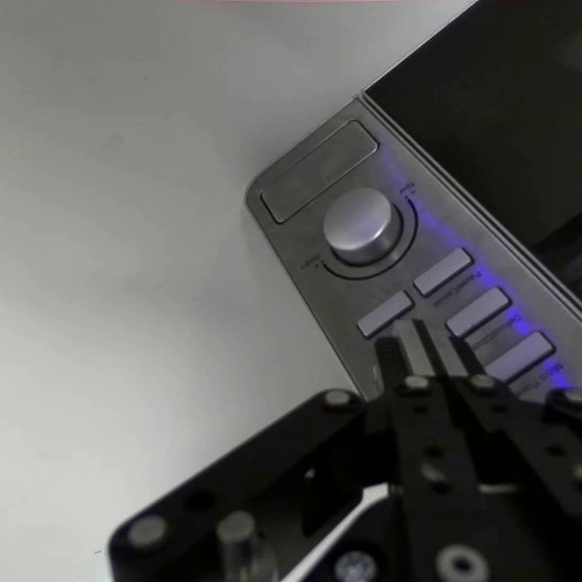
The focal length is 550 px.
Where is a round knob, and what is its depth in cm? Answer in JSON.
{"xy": [360, 225], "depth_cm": 22.4}
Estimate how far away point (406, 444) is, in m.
0.099
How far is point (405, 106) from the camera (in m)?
0.260
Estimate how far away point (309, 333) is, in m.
0.418
